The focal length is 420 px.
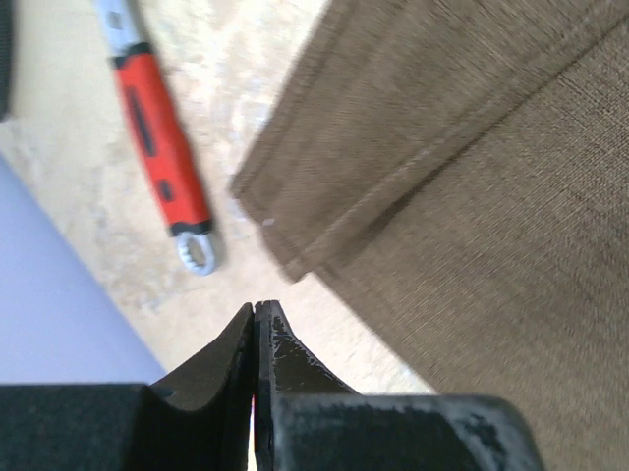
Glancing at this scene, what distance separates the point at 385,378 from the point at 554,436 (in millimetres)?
74

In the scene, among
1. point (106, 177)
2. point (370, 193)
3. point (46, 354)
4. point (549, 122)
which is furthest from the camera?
point (46, 354)

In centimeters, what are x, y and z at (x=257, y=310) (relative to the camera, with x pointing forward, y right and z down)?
(13.5, -1.9, 2.4)

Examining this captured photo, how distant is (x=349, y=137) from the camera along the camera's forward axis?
0.179 metres

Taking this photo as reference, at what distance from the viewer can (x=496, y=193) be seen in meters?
0.154

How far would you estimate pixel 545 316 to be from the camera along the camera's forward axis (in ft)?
0.524

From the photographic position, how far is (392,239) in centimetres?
18.5

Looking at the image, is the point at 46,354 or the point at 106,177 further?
the point at 46,354

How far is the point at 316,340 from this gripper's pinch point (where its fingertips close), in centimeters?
9.5

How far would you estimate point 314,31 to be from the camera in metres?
0.171

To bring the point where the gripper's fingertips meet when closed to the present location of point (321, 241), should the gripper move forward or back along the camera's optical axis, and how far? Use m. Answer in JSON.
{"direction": "forward", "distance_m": 0.055}

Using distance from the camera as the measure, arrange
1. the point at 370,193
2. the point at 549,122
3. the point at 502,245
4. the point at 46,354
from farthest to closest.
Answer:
the point at 46,354
the point at 370,193
the point at 502,245
the point at 549,122

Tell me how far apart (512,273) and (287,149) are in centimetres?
10.9

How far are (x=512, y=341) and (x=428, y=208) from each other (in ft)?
0.204

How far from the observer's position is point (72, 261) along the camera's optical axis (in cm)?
40.1

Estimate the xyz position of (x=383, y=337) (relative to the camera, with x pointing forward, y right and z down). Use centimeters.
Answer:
(20.6, 3.3, 4.9)

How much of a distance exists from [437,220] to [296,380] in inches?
4.33

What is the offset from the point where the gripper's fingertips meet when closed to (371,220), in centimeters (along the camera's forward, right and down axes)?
(3.8, 4.3, -3.3)

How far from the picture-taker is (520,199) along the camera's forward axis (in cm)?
15.1

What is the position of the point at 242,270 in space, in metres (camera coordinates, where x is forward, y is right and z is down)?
(0.250, -0.043, 0.021)

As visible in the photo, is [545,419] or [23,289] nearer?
[545,419]

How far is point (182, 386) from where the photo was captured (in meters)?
0.074

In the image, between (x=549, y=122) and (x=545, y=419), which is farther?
(x=545, y=419)

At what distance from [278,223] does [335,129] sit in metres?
0.060

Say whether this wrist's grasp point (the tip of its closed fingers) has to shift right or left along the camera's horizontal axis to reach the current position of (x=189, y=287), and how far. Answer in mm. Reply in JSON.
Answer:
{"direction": "left", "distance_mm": 69}

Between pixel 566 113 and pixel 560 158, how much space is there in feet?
0.046

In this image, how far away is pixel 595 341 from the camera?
0.504 feet
